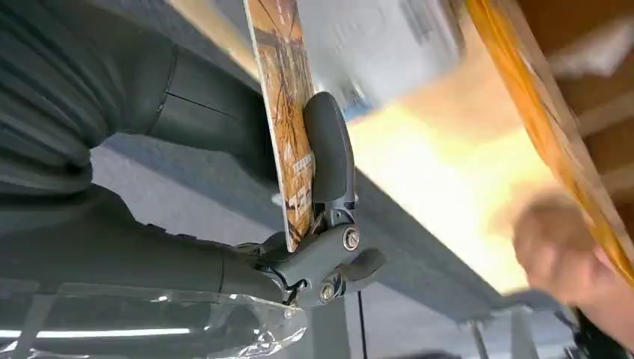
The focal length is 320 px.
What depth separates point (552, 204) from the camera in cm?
32.1

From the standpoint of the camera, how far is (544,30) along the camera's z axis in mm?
114

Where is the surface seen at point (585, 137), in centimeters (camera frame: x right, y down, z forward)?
(11.2, -1.8, 13.4)

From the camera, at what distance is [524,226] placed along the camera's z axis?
1.057 ft

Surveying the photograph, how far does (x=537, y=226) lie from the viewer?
30.8 cm

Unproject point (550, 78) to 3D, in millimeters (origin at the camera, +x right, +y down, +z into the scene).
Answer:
(79, -35, 108)

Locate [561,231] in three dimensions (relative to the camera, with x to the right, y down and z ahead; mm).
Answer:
(220, 45, 290)

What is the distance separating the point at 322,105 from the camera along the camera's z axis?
118 millimetres

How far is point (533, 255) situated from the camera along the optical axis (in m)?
0.296

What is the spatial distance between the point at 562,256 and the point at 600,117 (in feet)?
0.716

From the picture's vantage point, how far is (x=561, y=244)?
280 mm

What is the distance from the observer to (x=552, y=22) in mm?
114

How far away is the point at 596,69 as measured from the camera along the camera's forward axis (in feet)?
0.380
